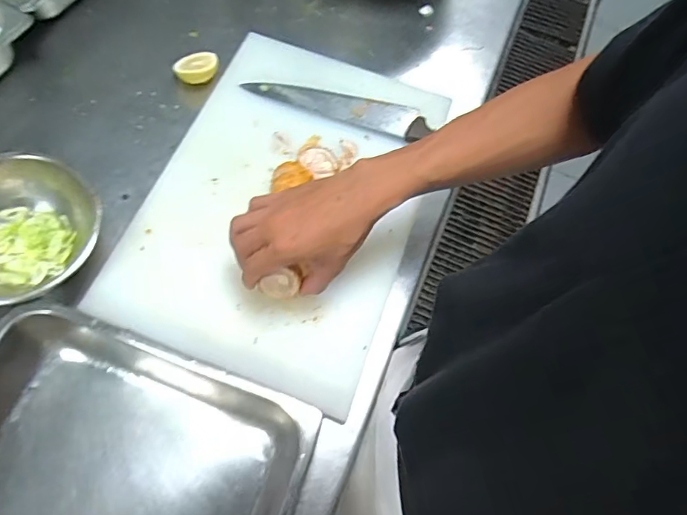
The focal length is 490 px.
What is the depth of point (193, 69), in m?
0.67
